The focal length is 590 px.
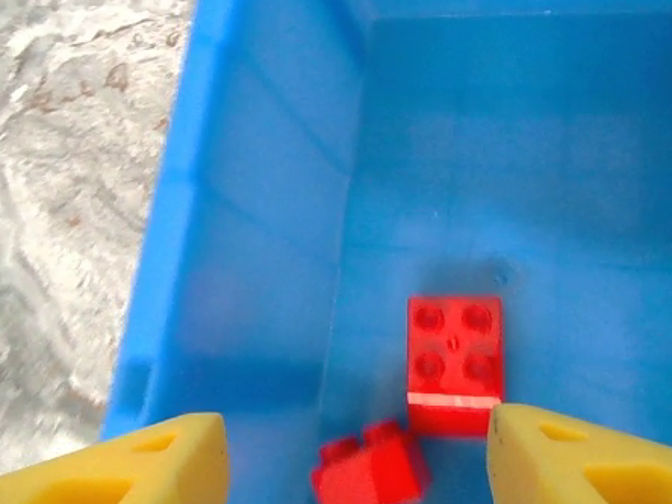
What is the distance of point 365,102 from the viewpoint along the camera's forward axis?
0.811ft

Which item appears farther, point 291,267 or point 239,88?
point 291,267

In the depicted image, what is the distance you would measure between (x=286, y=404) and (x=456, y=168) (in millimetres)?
110

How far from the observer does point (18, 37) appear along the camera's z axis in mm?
320

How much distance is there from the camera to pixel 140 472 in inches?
2.85

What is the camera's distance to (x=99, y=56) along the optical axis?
30.0 cm

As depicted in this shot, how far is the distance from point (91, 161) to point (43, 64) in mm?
71

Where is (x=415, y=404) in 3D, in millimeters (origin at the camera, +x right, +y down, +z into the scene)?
(27, 51, 199)

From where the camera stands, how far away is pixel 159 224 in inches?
5.38

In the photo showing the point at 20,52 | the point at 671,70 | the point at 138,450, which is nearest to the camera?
the point at 138,450

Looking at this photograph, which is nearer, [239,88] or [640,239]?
[239,88]

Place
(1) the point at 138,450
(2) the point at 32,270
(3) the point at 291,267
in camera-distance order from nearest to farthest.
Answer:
(1) the point at 138,450
(3) the point at 291,267
(2) the point at 32,270

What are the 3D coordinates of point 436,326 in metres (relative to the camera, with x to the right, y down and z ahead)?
(0.034, 0.025, 0.200)

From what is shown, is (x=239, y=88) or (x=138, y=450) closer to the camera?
(x=138, y=450)

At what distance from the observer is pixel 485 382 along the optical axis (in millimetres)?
193

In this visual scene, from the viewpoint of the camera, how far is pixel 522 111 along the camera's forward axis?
228mm

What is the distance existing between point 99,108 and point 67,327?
0.108 m

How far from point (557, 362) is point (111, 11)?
0.901ft

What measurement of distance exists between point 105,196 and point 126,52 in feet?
0.251

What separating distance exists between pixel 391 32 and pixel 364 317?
0.122 metres

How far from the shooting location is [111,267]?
10.70 inches

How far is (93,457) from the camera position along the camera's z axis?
77 mm

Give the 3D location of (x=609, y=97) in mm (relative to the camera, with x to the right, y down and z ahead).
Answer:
(105, -59, 219)
